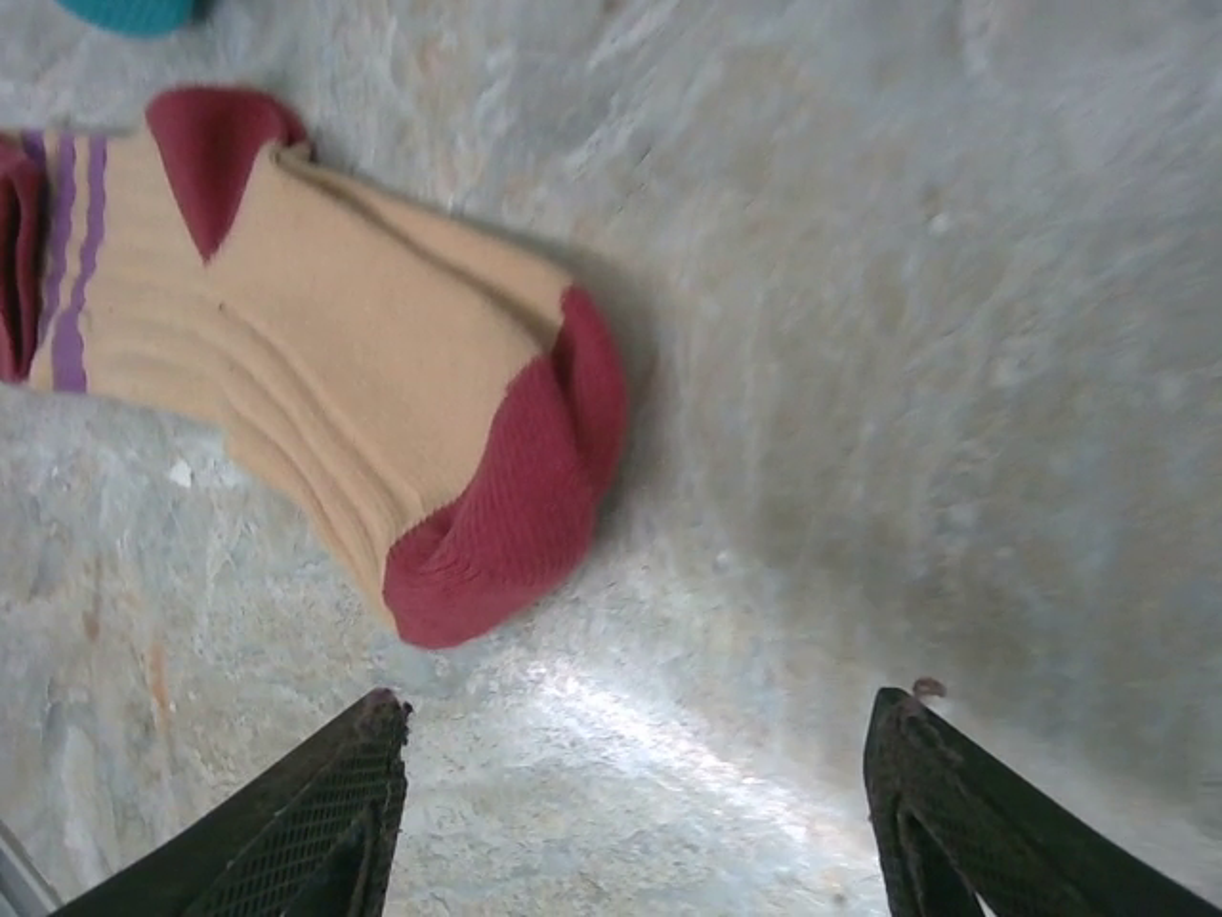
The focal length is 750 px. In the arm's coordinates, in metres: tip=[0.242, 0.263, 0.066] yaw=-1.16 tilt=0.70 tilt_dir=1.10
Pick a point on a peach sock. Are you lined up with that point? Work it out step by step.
Peach sock: at (440, 425)
Going straight down, the gripper lands at: (774, 654)
Gap right in the picture ~ -0.080 m
Gap up in the picture ~ 0.049 m
Picture right, in the arm's axes = (cos(yaw), sin(yaw)) = (cos(-1.16), sin(-1.16)) = (0.399, -0.917)
Picture up, in the arm's axes = (-sin(yaw), cos(yaw)) = (0.917, 0.399)
Move = gap right * picture right + gap up * picture up = -0.080 * (0.399, -0.917) + 0.049 * (0.917, 0.399) = (0.013, 0.093) m
Goal = tip + move = (0.242, 0.263) + (0.013, 0.093) = (0.255, 0.356) m
Distance to move = sqrt(0.013**2 + 0.093**2) = 0.094 m
Lined up (within 0.02 m)? 0.094 >= 0.02, so no
